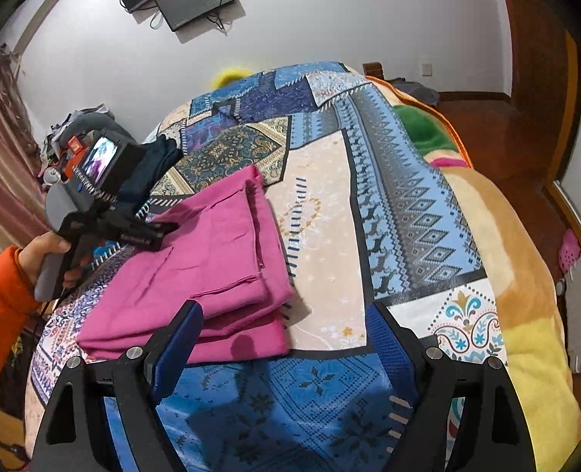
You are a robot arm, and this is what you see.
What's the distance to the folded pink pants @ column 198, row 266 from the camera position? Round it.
The photo places the folded pink pants @ column 198, row 266 at a depth of 8 in.
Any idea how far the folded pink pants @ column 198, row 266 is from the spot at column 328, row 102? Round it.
The 3D distance between the folded pink pants @ column 198, row 266 and the spot at column 328, row 102 comes to 15 in.
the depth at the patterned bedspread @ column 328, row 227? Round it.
The distance from the camera to the patterned bedspread @ column 328, row 227 is 8 in.
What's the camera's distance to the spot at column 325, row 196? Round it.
In camera coordinates, the spot at column 325, row 196 has a depth of 10 in.
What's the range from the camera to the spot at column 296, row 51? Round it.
Looking through the camera, the spot at column 296, row 51 is about 43 in away.
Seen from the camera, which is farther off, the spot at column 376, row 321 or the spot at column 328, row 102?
In terms of distance to the camera, between the spot at column 376, row 321 and the spot at column 328, row 102 the larger belongs to the spot at column 328, row 102.
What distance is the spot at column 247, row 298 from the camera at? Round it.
Measured from the camera, the spot at column 247, row 298 is 6 in away.
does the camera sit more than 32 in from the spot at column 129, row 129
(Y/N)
Y
